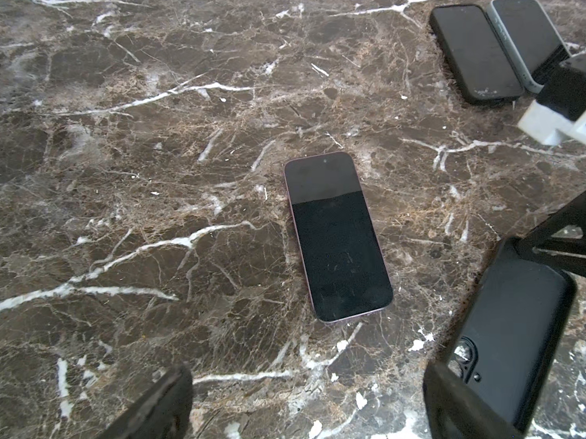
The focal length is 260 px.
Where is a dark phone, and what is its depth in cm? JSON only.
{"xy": [512, 329], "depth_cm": 22.8}
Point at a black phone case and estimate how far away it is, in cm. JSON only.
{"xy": [501, 97], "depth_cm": 30.8}
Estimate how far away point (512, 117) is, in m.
0.31
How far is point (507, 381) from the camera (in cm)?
21.5
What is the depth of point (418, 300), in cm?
23.3
